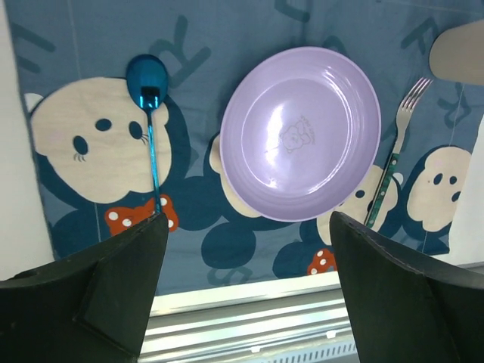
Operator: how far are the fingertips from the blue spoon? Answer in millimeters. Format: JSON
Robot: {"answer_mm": 213}
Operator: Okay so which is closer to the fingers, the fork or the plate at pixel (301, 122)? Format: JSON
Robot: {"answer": "plate"}
